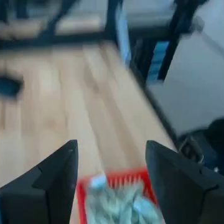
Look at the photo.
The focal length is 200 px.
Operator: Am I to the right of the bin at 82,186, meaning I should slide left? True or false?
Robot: True.
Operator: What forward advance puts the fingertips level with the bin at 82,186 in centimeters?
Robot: 13.4
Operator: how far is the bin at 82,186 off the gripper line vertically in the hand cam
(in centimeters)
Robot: down 13.7
